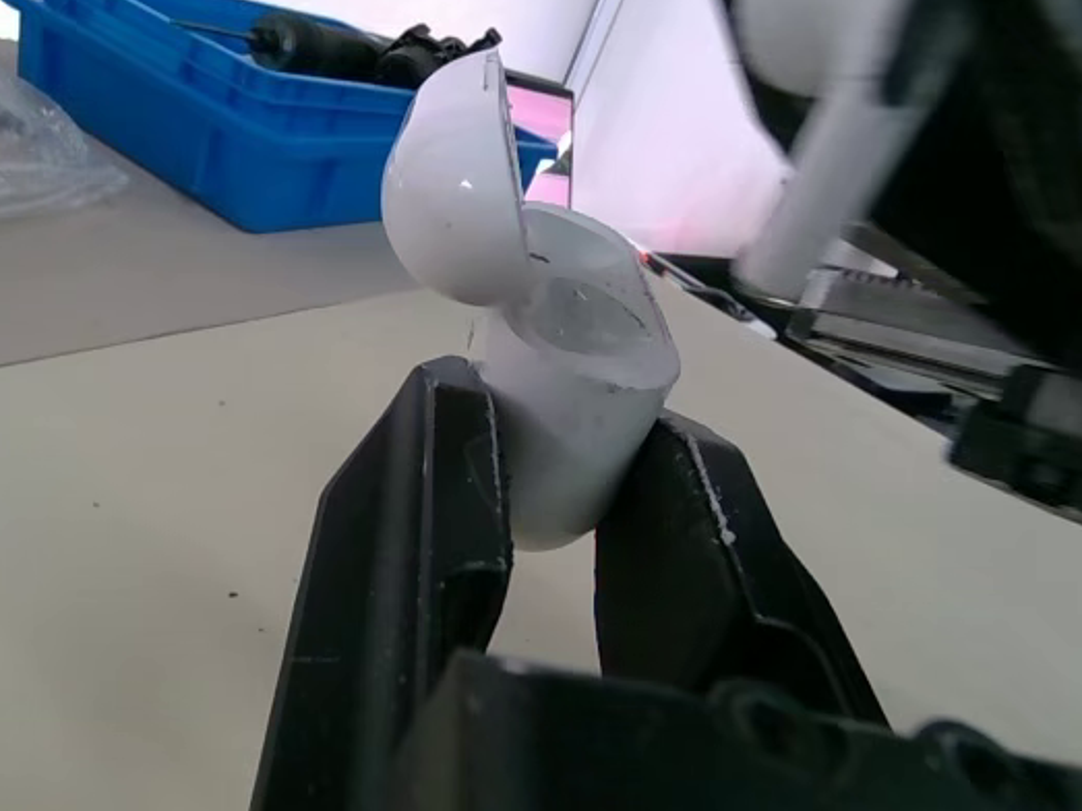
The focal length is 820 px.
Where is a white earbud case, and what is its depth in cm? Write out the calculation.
Pixel: (569, 396)
Endpoints: (440, 71), (614, 490)
Apparent size = √((614 − 440)² + (490 − 71)²) = 454 px
Real size ≈ 4.5 cm
Distance from the camera = focal length × real size ÷ apparent size = 820 × 4.5 ÷ 454 = 8.1 cm
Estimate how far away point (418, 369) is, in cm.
8.1
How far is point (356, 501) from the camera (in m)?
0.069
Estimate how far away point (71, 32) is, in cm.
45.0
